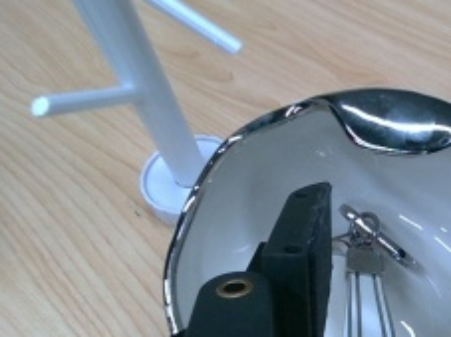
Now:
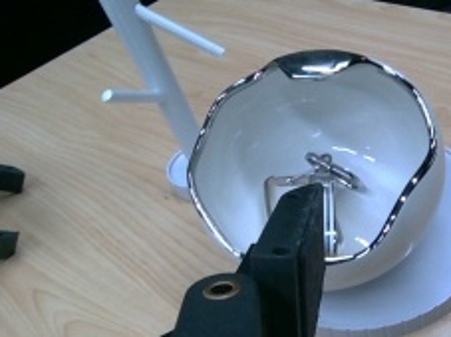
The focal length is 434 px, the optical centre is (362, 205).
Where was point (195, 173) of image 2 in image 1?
[178, 270]
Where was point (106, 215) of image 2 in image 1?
[53, 227]
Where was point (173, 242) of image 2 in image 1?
[142, 290]
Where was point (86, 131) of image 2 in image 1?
[38, 87]
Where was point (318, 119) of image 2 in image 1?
[370, 168]
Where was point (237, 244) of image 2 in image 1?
out of view
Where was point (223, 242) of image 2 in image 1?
out of view
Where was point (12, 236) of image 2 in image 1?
out of view
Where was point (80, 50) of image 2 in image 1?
out of view
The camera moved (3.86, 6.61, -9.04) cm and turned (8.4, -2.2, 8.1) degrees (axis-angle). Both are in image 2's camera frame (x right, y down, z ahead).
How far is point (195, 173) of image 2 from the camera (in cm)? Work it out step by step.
Match in image 1: (178, 270)
Lens distortion: small
Without the rotation = (178, 270) rotated by (-8.4, 2.2, -8.1) degrees = (207, 360)
Parallax in y = 360 − 173 = 187 px
Pixels from centre = 360 − 205 = 155 px
Depth = (focal length × move down − pixels from centre × move ahead) ÷ parallax = (434 × 6.61 − 155 × (-9.04)) ÷ 187 = (2868.74 − (-1401.2)) ÷ 187 = 4269.94 ÷ 187 = 22.8 cm
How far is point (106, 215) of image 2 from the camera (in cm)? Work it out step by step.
Match in image 1: (53, 227)
Lens distortion: small
Without the rotation = (53, 227) rotated by (-8.4, 2.2, -8.1) degrees = (81, 333)
Parallax in y = 333 − 215 = 118 px
Pixels from centre = 333 − 205 = 128 px
Depth = (focal length × move down − pixels from centre × move ahead) ÷ parallax = (434 × 6.61 − 128 × (-9.04)) ÷ 118 = (2868.74 − (-1157.12)) ÷ 118 = 4025.86 ÷ 118 = 34.1 cm
